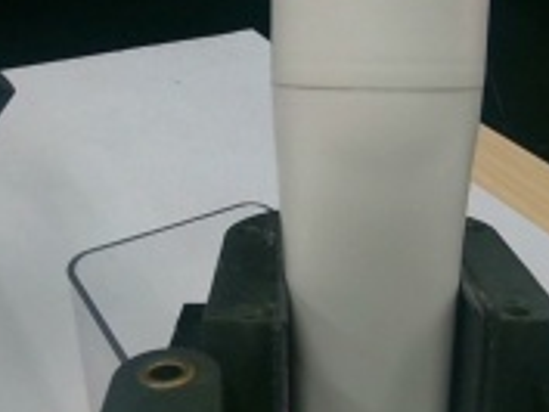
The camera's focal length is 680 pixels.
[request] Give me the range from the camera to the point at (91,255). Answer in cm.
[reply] 17.5 cm
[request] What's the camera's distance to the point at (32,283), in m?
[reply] 0.311 m
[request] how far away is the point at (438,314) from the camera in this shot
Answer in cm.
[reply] 7.7 cm
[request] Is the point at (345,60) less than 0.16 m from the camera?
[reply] yes
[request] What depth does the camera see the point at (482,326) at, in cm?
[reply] 7.2 cm
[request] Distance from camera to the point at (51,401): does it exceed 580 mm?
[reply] no
